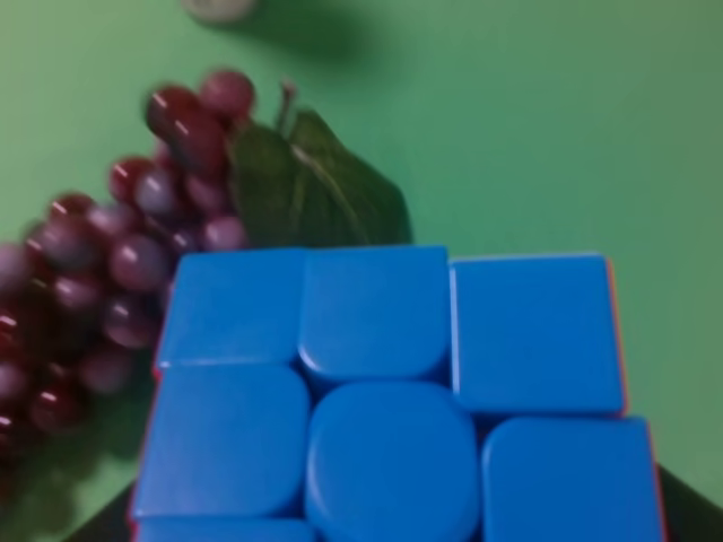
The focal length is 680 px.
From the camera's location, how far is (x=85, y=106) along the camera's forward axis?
29.4 cm

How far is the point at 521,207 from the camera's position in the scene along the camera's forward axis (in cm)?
23.5

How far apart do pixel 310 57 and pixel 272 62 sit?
0.053 feet

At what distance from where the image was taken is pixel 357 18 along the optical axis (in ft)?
0.93

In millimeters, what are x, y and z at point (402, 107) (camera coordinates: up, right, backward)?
(64, 17, -261)

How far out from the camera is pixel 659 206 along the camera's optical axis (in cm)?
22.3

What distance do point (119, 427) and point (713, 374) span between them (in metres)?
0.19

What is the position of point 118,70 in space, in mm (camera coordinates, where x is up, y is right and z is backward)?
(89, -105, -298)

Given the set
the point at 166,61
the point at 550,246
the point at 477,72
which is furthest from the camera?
the point at 166,61

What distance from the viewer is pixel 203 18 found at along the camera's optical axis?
0.977 ft

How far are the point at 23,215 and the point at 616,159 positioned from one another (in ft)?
0.75

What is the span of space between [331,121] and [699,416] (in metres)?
0.16

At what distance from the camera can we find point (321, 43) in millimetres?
282

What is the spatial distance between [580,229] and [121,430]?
0.557 feet

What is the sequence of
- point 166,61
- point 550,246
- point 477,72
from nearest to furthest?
point 550,246, point 477,72, point 166,61

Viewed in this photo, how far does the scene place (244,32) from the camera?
29.3 cm

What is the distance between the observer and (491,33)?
26.4 centimetres

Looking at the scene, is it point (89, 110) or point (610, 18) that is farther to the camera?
point (89, 110)

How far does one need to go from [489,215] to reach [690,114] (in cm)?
7.5

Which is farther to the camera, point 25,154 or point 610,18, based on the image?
point 25,154

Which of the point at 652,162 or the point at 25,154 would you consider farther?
the point at 25,154

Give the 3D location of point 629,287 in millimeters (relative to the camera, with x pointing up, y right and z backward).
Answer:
(-4, 85, -215)

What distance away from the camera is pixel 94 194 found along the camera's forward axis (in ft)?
0.91
